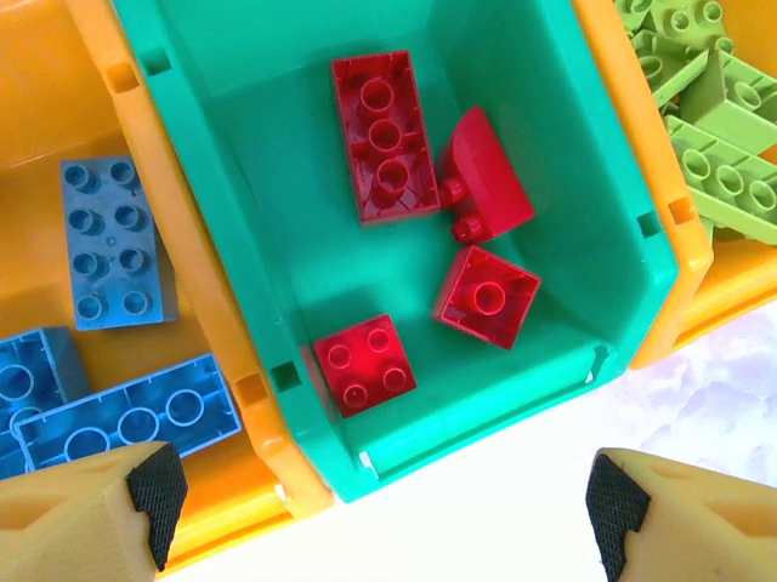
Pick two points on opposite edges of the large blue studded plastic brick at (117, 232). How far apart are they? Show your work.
Real size ≈ 6.3 cm
Opposite edges: (110, 158), (127, 325)
Size in the image = √((127 - 110)² + (325 - 158)²) = 168 px
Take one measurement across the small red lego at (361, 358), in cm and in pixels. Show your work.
Real size ≈ 3.1 cm
Opposite edges: (349, 329), (380, 402)
Size in the image = √((380 - 349)² + (402 - 329)²) = 79 px
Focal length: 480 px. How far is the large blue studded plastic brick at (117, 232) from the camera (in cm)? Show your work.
Depth = focal length × real size / size in the image = 480 × 6.3 / 168 = 18.0 cm
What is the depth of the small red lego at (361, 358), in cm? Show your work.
Depth = focal length × real size / size in the image = 480 × 3.1 / 79 = 18.8 cm
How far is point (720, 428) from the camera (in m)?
0.228
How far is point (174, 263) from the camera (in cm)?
12.6
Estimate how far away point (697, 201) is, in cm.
17.8
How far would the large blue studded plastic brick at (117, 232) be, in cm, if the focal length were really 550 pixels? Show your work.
Depth = focal length × real size / size in the image = 550 × 6.3 / 168 = 20.6 cm
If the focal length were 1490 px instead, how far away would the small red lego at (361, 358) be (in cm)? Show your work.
Depth = focal length × real size / size in the image = 1490 × 3.1 / 79 = 58.5 cm
